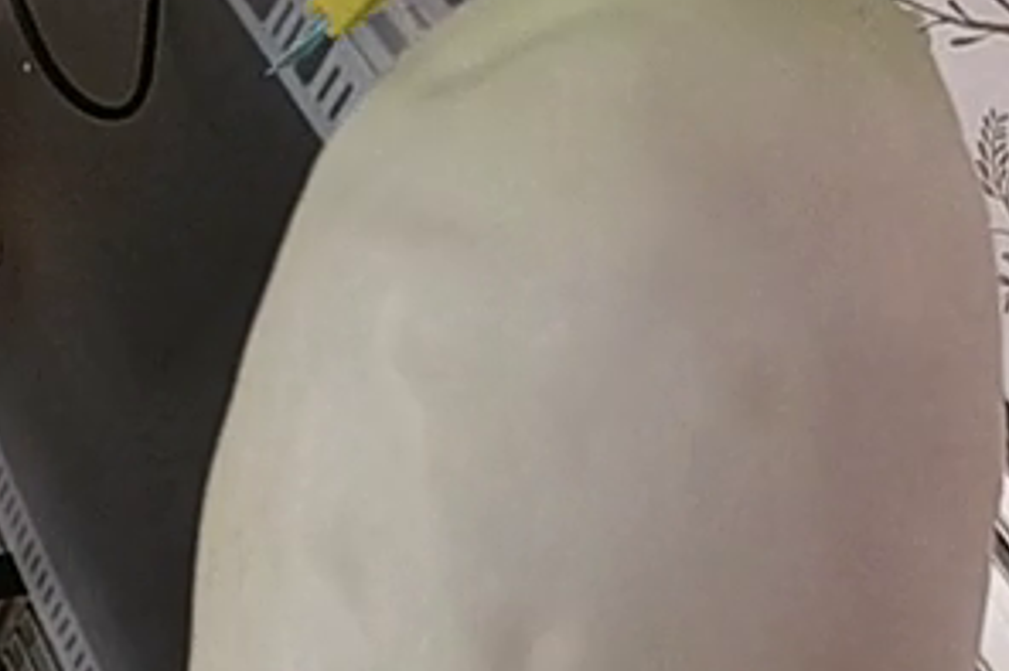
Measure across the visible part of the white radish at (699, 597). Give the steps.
Real size: about 5.1 cm
Opposite edges: (198, 567), (981, 614)
Size in pixels = sqrt((981 - 198)^2 + (614 - 567)^2) = 784 px
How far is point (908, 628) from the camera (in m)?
0.067
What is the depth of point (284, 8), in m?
0.457
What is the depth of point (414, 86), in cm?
7.6
